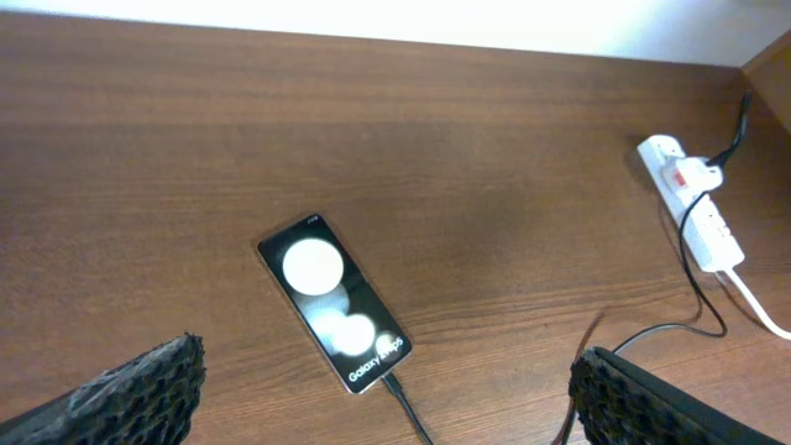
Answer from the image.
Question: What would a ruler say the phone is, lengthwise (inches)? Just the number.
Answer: 6.5

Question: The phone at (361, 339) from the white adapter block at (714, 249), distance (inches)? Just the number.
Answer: 19.0

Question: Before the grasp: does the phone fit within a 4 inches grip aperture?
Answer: Yes

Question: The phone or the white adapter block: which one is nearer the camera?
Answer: phone

